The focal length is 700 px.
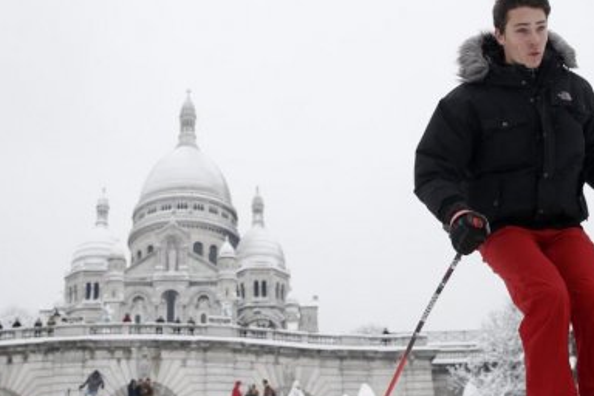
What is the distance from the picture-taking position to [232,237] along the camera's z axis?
6853 cm

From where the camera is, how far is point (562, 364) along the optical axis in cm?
283

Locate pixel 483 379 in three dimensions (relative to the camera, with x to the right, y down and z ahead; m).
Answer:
(10.72, 10.50, 38.88)

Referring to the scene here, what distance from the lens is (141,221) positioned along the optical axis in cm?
6795

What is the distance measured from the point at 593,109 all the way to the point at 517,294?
1179 mm

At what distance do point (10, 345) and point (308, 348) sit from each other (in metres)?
14.0

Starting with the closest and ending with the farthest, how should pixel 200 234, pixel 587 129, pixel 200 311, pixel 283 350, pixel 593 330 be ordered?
pixel 593 330, pixel 587 129, pixel 283 350, pixel 200 311, pixel 200 234

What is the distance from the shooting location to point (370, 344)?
126ft

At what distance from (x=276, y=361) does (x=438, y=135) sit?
33.2 metres

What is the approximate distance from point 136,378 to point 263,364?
19.8 ft

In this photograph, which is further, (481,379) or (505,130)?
(481,379)

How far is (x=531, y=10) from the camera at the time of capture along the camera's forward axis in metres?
3.40

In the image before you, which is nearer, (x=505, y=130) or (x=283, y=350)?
(x=505, y=130)

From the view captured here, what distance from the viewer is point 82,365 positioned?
107 feet

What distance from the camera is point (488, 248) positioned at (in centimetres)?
334

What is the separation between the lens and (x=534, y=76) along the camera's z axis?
3464 millimetres

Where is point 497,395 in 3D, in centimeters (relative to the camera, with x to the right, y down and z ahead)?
(1097, 1086, 3689)

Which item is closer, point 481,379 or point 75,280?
point 481,379

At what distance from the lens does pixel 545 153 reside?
10.7ft

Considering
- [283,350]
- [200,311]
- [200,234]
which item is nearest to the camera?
[283,350]

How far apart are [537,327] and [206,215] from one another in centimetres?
6422

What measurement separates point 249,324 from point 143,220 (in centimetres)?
1597

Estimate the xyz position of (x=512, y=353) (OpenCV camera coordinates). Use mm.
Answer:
(12192, 8814, 38048)
